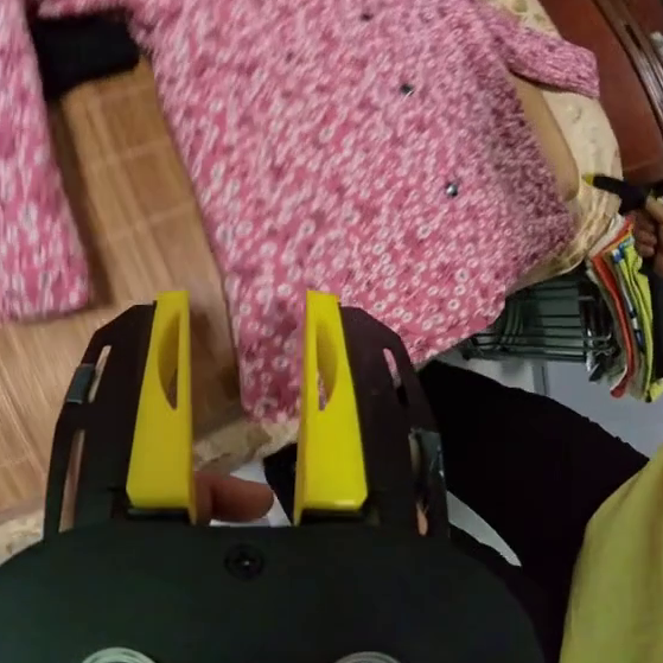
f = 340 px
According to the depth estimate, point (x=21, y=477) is 209mm from the camera.
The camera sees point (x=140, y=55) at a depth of 232mm.
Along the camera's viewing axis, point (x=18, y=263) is 138mm out.
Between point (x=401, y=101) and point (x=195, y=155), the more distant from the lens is point (x=401, y=101).
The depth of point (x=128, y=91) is 234mm.
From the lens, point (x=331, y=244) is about 299mm away.
